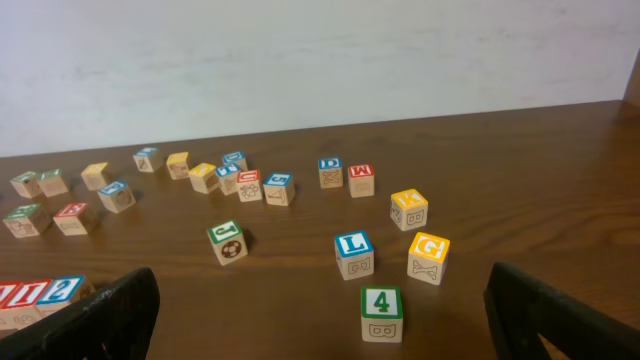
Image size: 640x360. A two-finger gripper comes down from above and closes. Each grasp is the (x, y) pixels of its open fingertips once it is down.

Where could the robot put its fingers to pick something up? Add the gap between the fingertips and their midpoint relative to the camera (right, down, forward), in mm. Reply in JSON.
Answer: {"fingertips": [[48, 233], [103, 225]], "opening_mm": 68, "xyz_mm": [-302, 64, 403]}

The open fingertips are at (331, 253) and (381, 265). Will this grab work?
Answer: Yes

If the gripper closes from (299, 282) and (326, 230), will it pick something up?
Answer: No

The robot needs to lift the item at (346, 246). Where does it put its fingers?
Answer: [[327, 267], [380, 255]]

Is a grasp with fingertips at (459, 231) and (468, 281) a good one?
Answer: No

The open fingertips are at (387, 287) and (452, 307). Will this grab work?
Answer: No

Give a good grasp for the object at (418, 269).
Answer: [[400, 255], [458, 274]]

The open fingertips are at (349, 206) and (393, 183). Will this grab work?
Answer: No

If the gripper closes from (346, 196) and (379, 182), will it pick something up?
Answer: Yes

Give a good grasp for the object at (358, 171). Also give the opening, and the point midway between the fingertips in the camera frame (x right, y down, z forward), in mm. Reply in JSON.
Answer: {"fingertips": [[337, 197], [380, 176]], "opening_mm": 73, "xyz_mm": [55, 10, 423]}

